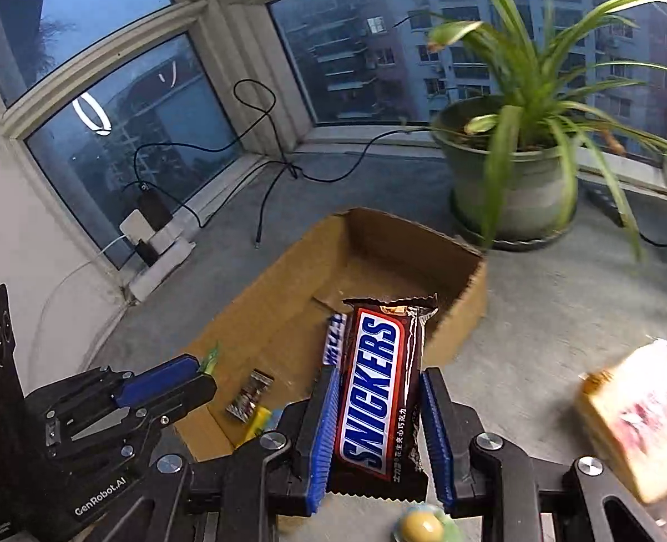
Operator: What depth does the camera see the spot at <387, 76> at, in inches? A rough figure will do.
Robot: 20
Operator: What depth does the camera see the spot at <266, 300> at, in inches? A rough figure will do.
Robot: 13
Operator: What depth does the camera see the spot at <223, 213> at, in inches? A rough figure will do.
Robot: 23
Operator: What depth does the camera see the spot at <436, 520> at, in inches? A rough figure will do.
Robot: 7
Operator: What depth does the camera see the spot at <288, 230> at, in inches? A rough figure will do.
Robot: 19
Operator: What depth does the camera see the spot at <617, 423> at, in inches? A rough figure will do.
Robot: 6
